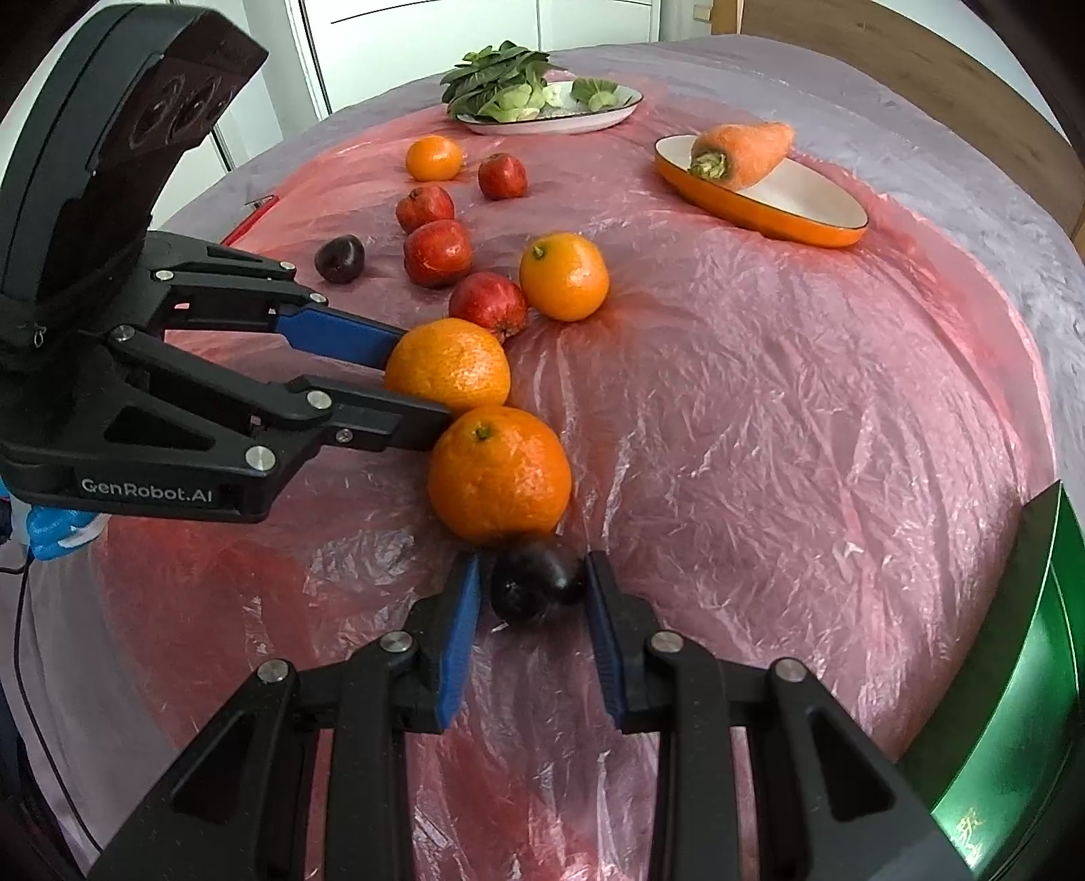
| the dark plum width estimate | 2.4 centimeters |
